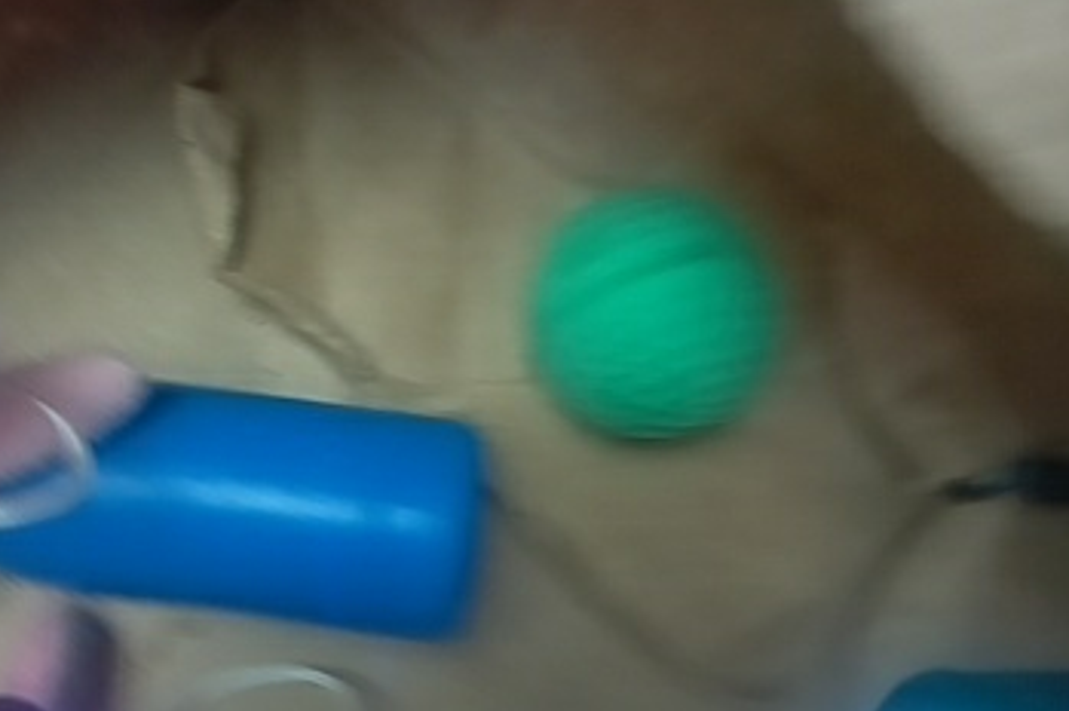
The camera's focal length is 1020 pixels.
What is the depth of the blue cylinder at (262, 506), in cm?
13.3
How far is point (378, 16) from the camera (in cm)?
16.0
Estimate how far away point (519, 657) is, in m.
0.167
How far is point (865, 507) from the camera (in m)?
0.166
